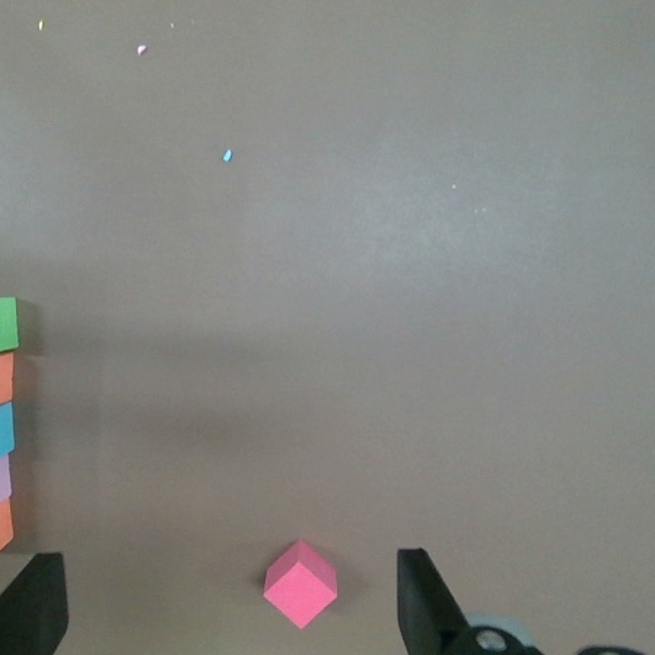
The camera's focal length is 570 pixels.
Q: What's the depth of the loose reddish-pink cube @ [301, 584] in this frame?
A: 630mm
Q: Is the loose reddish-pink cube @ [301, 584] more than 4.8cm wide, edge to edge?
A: yes
